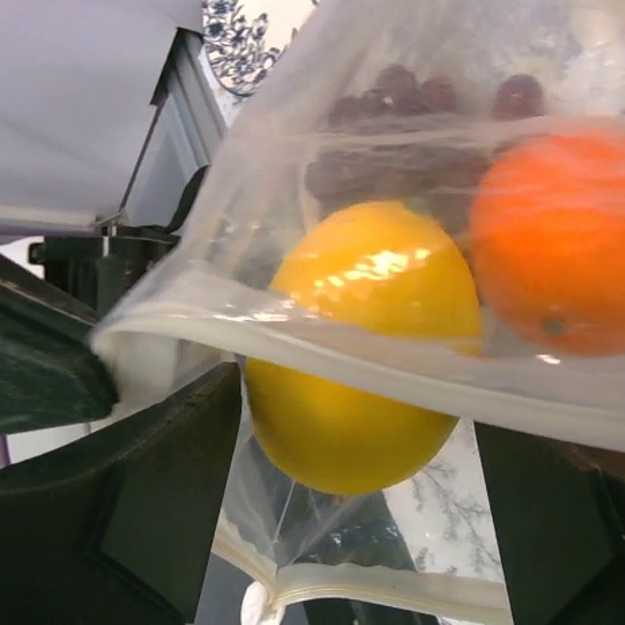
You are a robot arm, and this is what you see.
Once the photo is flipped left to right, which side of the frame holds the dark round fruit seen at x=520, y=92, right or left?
left
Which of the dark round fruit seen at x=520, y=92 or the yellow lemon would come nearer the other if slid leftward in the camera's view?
the dark round fruit
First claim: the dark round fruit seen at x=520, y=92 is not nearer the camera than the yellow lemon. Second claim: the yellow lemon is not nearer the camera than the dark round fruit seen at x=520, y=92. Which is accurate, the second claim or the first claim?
the first claim
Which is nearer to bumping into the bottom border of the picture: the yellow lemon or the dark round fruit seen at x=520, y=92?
the yellow lemon
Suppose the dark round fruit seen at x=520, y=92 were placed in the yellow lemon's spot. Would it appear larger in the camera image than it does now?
yes
